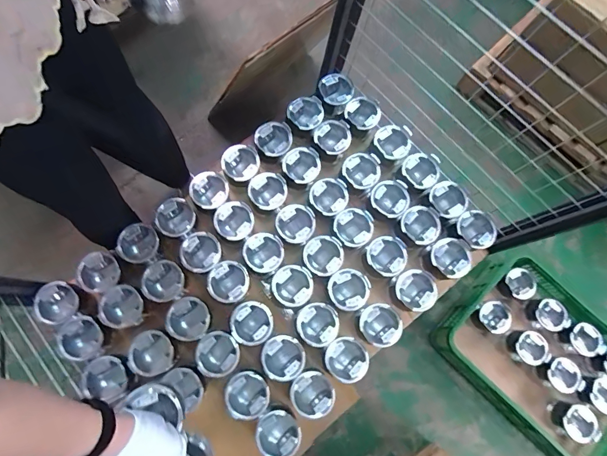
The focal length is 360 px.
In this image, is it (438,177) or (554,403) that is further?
(554,403)

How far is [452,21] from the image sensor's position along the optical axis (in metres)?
0.716

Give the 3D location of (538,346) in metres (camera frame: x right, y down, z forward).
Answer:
(0.738, 0.378, 1.218)

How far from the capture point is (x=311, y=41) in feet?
4.802

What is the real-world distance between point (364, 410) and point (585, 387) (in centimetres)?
68.2

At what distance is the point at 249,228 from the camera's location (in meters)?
0.886

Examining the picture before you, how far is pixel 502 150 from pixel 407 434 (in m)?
0.932

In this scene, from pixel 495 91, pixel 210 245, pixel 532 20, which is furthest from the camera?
pixel 210 245

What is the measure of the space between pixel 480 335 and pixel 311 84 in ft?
3.782

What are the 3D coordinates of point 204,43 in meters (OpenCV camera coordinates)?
(-0.406, -0.745, 1.417)

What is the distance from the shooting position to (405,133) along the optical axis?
1.002 meters

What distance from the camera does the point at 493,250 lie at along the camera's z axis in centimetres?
102.8

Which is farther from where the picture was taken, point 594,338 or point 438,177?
point 594,338

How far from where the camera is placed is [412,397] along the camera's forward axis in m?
1.224

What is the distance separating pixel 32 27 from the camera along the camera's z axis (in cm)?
21.9

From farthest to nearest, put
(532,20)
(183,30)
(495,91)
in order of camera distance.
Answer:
(183,30) > (495,91) > (532,20)

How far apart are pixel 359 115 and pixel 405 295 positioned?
0.510m

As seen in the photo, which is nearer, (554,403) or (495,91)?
(495,91)

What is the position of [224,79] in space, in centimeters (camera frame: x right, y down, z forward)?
(-33.1, -61.2, 145.1)

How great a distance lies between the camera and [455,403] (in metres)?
1.237

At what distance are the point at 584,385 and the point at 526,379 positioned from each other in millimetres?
150

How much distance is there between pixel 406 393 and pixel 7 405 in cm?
116.6

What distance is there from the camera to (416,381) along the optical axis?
124.5 cm
